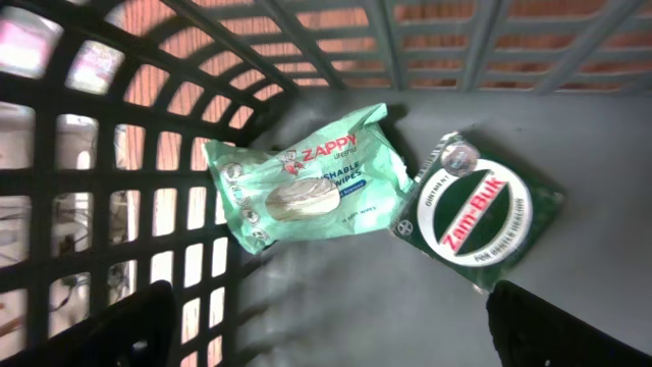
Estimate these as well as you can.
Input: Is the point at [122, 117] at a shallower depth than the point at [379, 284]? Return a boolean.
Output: True
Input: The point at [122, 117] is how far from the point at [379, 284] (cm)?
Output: 17.1 cm.
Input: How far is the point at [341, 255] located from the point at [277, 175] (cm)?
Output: 7.3 cm.
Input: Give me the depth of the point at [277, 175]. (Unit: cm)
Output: 18.7 cm.
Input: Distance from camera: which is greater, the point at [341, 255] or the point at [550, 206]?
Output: The point at [341, 255].
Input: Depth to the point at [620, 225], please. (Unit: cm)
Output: 17.3 cm.
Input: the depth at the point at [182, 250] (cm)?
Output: 19.2 cm.
